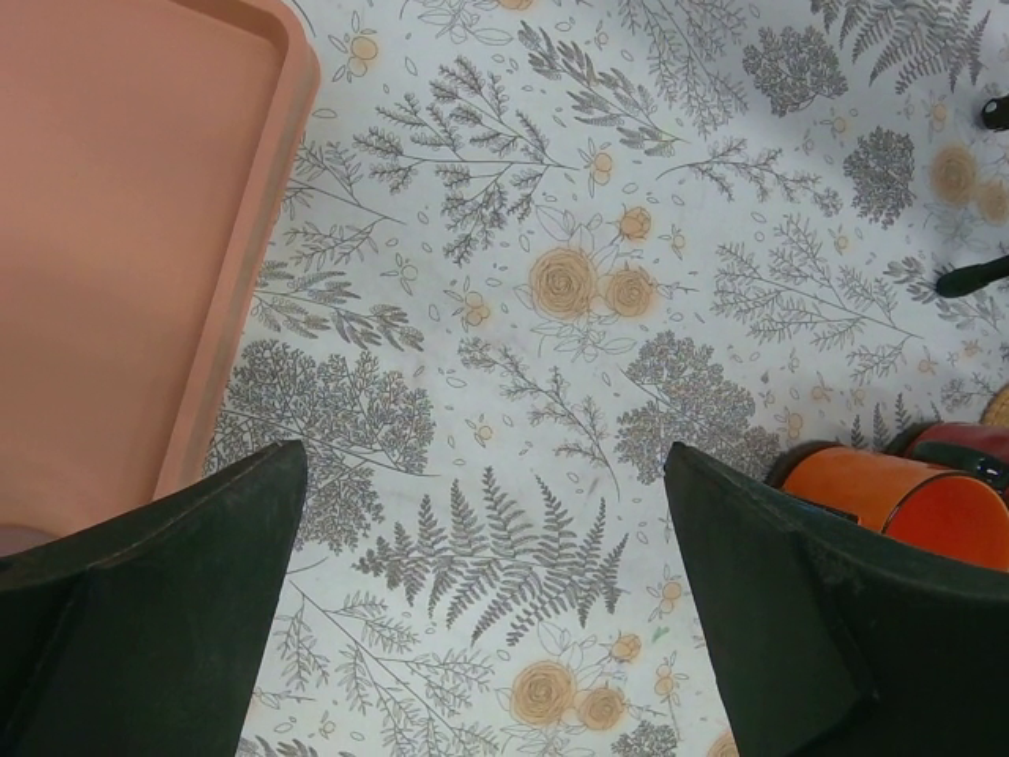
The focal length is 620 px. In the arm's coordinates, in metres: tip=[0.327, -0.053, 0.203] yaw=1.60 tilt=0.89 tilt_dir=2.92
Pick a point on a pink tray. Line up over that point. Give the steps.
Pink tray: at (155, 114)
Going straight down, the gripper lands at: (388, 408)
Offset right in the image ~ -0.106 m
Offset up in the image ~ 0.134 m
Image right, in the arm's axes = (cos(yaw), sin(yaw)) = (cos(1.60), sin(1.60)) = (-0.029, 1.000)
Image up, in the arm's axes = (-sin(yaw), cos(yaw)) = (-1.000, -0.029)
Move = offset right * image right + offset up * image up = -0.106 * (-0.029, 1.000) + 0.134 * (-1.000, -0.029) = (-0.131, -0.110) m
Target = tip + move = (0.327, -0.053) + (-0.131, -0.110) = (0.196, -0.163) m
Length of the move = sqrt((-0.131)**2 + (-0.110)**2) = 0.171 m
Lined up before the move (within 0.02 m)? 0.171 >= 0.02, so no
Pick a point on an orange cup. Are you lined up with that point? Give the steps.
Orange cup: at (934, 508)
Going straight down, the gripper lands at: (388, 408)
Offset right in the image ~ 0.296 m
Offset up in the image ~ -0.058 m
Image right, in the arm's axes = (cos(yaw), sin(yaw)) = (cos(1.60), sin(1.60)) = (-0.029, 1.000)
Image up, in the arm's axes = (-sin(yaw), cos(yaw)) = (-1.000, -0.029)
Move = offset right * image right + offset up * image up = 0.296 * (-0.029, 1.000) + (-0.058) * (-1.000, -0.029) = (0.049, 0.298) m
Target = tip + move = (0.327, -0.053) + (0.049, 0.298) = (0.376, 0.245) m
Length of the move = sqrt(0.049**2 + 0.298**2) = 0.302 m
Lined up (within 0.02 m)? 0.302 >= 0.02, so no
